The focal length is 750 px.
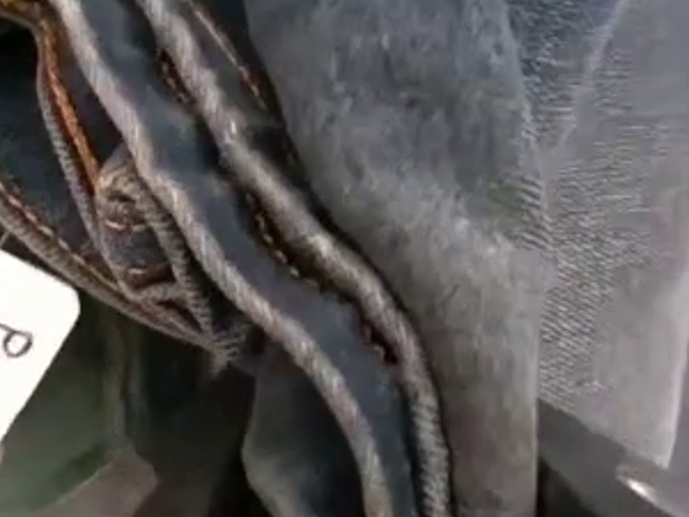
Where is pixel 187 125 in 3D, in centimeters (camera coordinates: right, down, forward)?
(-2.0, -1.6, 9.1)

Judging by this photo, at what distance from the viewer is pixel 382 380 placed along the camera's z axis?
82 mm

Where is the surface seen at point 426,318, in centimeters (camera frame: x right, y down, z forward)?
(0.9, 0.7, 8.3)

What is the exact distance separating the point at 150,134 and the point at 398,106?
0.030 m

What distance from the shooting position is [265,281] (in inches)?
3.32

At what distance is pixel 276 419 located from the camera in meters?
0.083

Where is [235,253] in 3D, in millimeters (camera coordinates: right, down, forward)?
(-13, -1, 85)

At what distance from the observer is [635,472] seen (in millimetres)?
72

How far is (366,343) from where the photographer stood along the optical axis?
84mm

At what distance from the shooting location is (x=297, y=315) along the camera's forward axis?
0.270 feet

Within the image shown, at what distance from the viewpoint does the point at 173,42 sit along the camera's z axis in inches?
3.62

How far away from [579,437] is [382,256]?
1.12 inches

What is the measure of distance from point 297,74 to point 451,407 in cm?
4.3

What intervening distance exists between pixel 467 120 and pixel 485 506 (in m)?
0.044

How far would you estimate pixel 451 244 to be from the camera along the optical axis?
85mm

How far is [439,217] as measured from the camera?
86 millimetres
